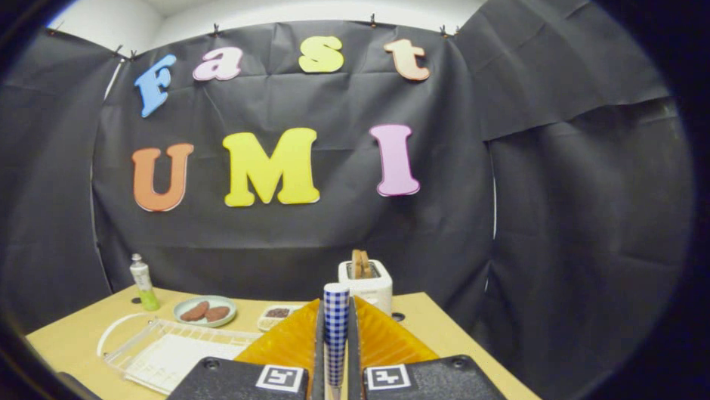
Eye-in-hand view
Input: what is distance of the white toaster at (366, 282) to the camera
I need it in mm.
Output: roughly 532 millimeters
Input: what is distance of the green dish at (205, 311) to the camera
I need it in mm.
Output: roughly 554 millimeters
Input: what is distance of the spot at pixel (436, 220) to the camera
I need it in mm.
Output: roughly 938 millimeters
Input: what is distance of the small bottle at (143, 282) to the camera
I need it in mm.
Output: roughly 475 millimeters
Input: what is distance of the spot at pixel (514, 151) to the camera
I need it in mm.
Output: roughly 772 millimeters
Input: what is distance of the spot at pixel (519, 323) to the camera
I need it in mm.
Output: roughly 639 millimeters
Input: From the camera's viewpoint, is the spot at pixel (476, 117) closer in than the spot at pixel (134, 183)?
Output: no
